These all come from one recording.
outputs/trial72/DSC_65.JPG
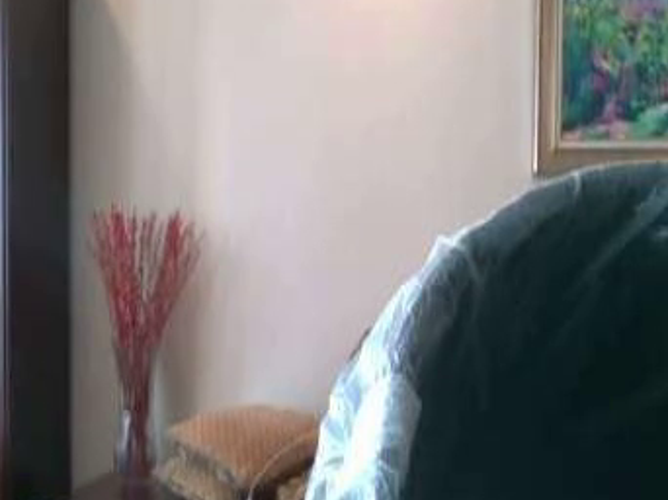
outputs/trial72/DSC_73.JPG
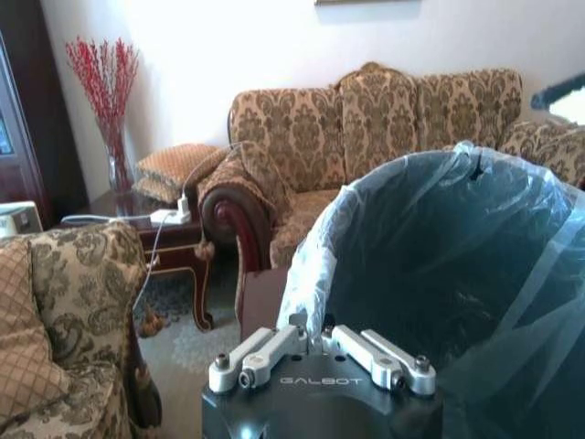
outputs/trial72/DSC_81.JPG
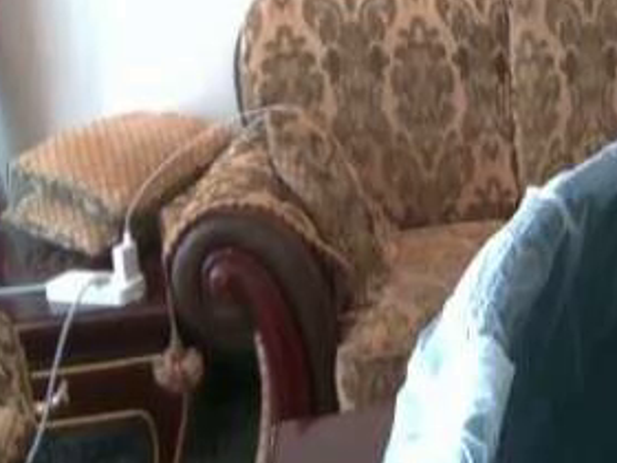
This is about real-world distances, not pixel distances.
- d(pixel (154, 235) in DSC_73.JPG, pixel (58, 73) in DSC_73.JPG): 136cm
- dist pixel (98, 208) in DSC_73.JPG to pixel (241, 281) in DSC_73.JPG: 105cm
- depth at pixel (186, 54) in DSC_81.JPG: 236cm
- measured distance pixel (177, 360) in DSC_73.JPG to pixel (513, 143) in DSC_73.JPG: 240cm
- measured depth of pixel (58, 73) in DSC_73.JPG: 207cm
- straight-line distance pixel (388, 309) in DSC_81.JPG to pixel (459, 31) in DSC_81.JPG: 79cm
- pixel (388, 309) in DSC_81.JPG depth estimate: 156cm
